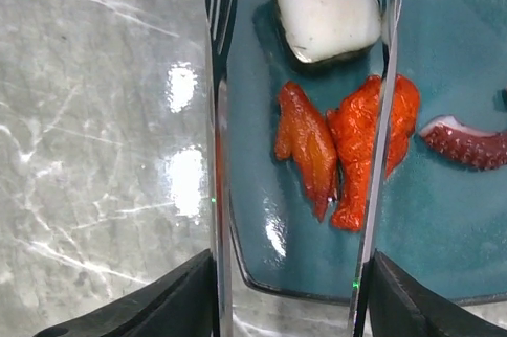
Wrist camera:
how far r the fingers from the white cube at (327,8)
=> 4.2in
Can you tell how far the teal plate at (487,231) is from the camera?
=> 7.8in
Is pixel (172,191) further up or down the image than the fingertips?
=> Up
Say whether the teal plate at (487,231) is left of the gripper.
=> No
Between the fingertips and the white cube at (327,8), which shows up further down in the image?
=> The fingertips
